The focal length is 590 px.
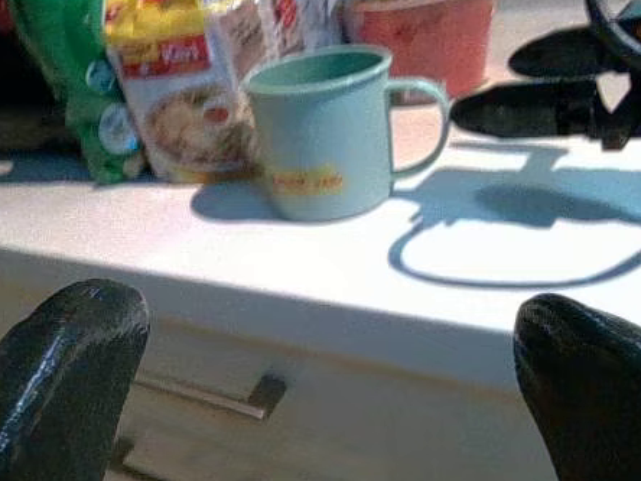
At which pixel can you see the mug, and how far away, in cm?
(325, 132), 31.2 cm

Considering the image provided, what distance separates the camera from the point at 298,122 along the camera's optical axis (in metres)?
0.309

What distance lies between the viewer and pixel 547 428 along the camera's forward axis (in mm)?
92

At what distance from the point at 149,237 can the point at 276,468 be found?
0.576 feet

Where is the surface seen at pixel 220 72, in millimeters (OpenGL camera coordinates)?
(-63, 104, -366)

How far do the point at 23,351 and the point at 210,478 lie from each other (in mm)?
402

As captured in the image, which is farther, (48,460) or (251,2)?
(251,2)

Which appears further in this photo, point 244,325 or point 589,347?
point 244,325

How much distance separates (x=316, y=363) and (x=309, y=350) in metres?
0.012

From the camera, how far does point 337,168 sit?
32.4 cm

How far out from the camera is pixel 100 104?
0.407 meters

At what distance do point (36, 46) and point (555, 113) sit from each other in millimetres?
328

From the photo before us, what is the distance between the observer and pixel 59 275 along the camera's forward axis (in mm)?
363

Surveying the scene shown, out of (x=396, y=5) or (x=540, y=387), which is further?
(x=396, y=5)

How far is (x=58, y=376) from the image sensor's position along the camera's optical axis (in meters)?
0.066

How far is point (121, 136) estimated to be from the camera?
417 millimetres

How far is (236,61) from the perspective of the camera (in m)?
0.373

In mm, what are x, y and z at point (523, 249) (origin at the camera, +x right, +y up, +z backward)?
(96, -4, -287)
